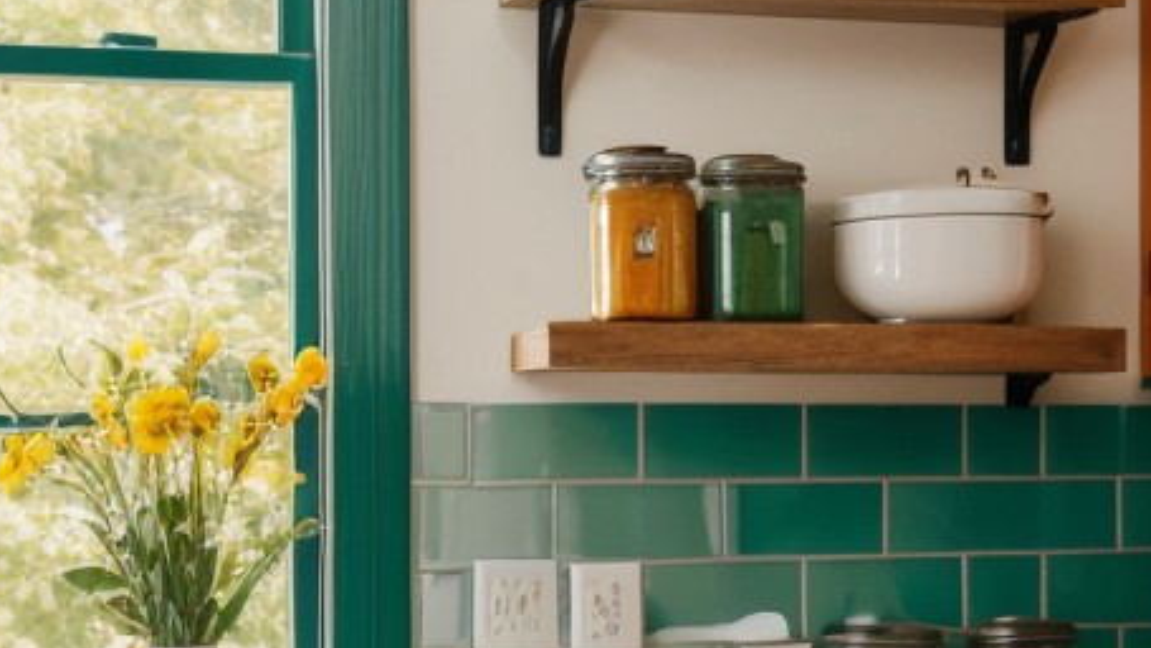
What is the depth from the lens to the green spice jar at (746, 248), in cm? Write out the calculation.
Edge pixels: (752, 153), (752, 322)
Actual size across the line of sight ~ 18.8 cm
Size in pixels = 322 - 153 = 169 px
Focal length ~ 2690 px
Depth = focal length * actual size / size in pixels = 2690 * 18.8 / 169 = 299.2 cm
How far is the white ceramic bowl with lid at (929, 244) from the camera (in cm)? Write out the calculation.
Edge pixels: (833, 252), (1045, 252)
Actual size across the line of sight ~ 24.0 cm
Size in pixels = 1045 - 833 = 212 px
Depth = focal length * actual size / size in pixels = 2690 * 24.0 / 212 = 304.5 cm
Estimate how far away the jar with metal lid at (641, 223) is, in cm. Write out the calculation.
Edge pixels: (639, 145), (645, 321)
Actual size across the line of sight ~ 19.4 cm
Size in pixels = sqrt((645 - 639)**2 + (321 - 145)**2) = 176 px
Depth = focal length * actual size / size in pixels = 2690 * 19.4 / 176 = 296.5 cm
